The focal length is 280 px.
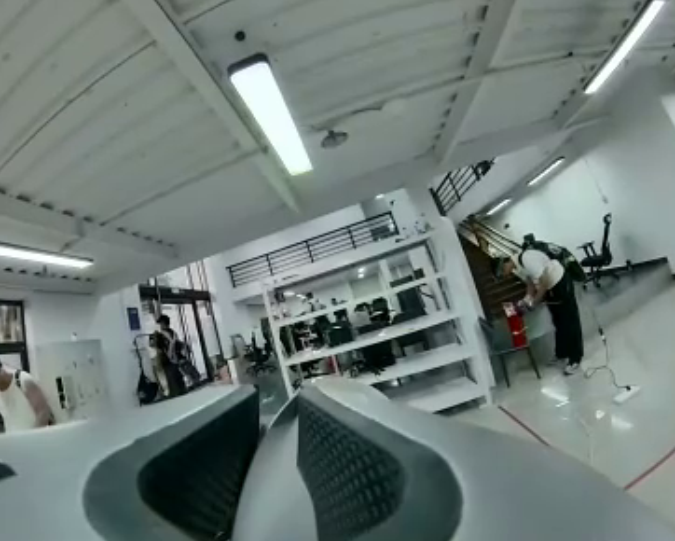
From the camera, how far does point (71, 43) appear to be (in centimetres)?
71.1

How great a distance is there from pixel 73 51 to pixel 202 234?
2.90m

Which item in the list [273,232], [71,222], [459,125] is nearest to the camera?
[71,222]

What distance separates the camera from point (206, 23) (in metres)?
1.00

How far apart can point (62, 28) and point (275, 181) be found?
6.602 ft

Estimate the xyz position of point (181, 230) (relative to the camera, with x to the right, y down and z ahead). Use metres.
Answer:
(-1.953, -0.492, 3.188)

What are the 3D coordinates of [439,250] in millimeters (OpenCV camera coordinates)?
(1143, -207, 3179)

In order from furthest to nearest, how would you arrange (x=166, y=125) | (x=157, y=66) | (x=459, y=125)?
(x=459, y=125)
(x=166, y=125)
(x=157, y=66)

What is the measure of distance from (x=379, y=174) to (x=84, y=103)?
3169 millimetres

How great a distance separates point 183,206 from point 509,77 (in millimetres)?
3583

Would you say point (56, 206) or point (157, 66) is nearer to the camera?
point (157, 66)

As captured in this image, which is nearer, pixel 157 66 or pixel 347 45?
pixel 157 66

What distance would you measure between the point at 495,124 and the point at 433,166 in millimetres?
957

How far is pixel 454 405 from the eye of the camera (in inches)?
116.19

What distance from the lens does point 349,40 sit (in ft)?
4.79

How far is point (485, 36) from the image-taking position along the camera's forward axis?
161.4 centimetres

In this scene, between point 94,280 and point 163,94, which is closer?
point 163,94

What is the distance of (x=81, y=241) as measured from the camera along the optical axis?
2358 mm

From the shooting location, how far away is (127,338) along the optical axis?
435.3cm

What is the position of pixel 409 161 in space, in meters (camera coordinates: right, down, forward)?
(0.946, -1.362, 3.475)

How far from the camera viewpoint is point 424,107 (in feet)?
8.06

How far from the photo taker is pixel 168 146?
1.73 m

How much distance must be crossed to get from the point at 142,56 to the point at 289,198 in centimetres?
208.9
